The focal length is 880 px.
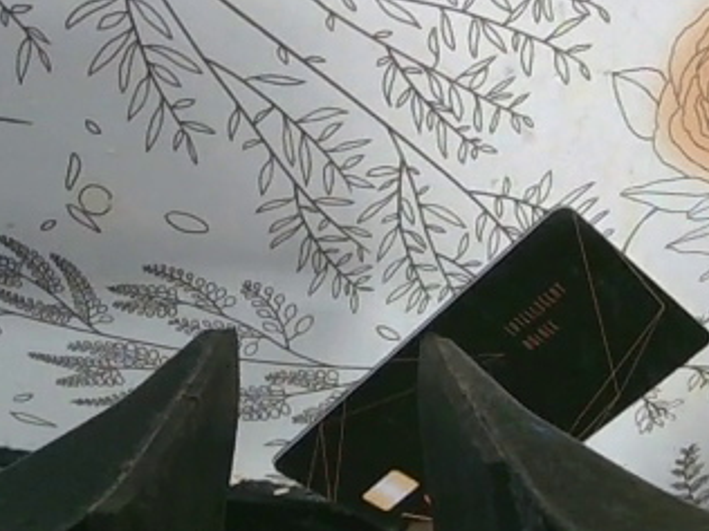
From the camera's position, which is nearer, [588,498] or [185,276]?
[588,498]

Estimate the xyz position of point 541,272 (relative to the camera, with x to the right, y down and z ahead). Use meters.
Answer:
(0.037, 0.001, 0.176)

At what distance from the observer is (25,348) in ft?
0.555

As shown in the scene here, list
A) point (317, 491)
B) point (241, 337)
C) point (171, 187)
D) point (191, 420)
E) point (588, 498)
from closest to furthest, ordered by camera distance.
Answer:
1. point (588, 498)
2. point (191, 420)
3. point (171, 187)
4. point (241, 337)
5. point (317, 491)

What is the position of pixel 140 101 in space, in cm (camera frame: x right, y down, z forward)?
(-3.6, -2.7, 14.5)

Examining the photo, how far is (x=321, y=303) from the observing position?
17.3 centimetres

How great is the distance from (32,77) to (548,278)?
0.339ft

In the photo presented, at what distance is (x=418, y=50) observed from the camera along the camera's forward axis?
147mm

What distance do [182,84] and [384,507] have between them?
0.113 meters

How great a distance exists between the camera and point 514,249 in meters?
0.172

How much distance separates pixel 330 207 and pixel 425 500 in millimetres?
83

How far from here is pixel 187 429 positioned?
103mm

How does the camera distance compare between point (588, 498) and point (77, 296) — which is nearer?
point (588, 498)

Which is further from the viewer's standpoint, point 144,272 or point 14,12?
point 144,272

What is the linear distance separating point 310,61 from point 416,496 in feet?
0.359

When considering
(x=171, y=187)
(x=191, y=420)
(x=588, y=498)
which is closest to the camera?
(x=588, y=498)

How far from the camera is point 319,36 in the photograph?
143mm

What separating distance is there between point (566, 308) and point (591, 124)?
0.041 metres

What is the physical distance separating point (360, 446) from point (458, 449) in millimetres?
93

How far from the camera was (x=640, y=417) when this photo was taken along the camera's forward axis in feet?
0.664

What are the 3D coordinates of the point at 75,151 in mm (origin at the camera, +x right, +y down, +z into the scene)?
(-48, -20, 148)

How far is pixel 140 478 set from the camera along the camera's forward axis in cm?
8.6

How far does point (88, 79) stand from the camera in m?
0.142
